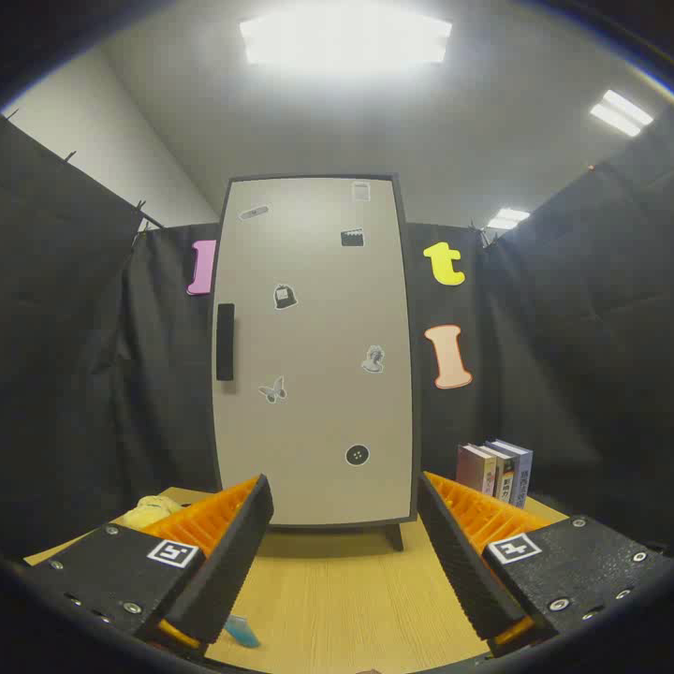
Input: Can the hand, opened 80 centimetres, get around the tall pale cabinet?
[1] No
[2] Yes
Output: [2] Yes
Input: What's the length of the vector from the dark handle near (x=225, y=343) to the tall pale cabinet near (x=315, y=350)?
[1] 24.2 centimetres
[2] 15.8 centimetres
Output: [2] 15.8 centimetres
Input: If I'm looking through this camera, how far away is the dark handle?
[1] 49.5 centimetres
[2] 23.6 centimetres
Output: [1] 49.5 centimetres
